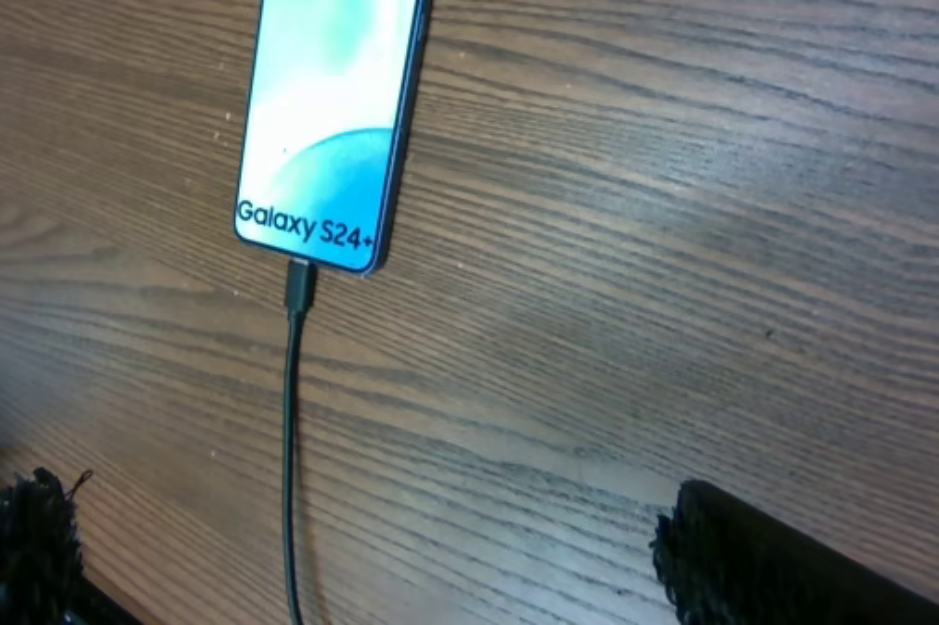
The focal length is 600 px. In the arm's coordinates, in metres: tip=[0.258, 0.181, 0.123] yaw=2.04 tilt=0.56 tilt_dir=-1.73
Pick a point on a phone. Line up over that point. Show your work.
Phone: pixel (344, 6)
Going straight down, the gripper lands at: (557, 351)
Offset right in the image ≈ -0.083 m
Offset up in the image ≈ 0.127 m
Image right, in the arm's axes = (cos(yaw), sin(yaw)) = (cos(2.04), sin(2.04)) = (-0.452, 0.892)
Image up, in the arm's axes = (-sin(yaw), cos(yaw)) = (-0.892, -0.452)
Move = offset right × image right + offset up × image up = -0.083 × (-0.452, 0.892) + 0.127 × (-0.892, -0.452) = (-0.076, -0.131) m
Target = tip + move = (0.258, 0.181) + (-0.076, -0.131) = (0.182, 0.050) m
Length of the move = √((-0.076)² + (-0.131)²) = 0.151 m
Lined up already (within 0.02 m)? 0.151 ≥ 0.02, so no
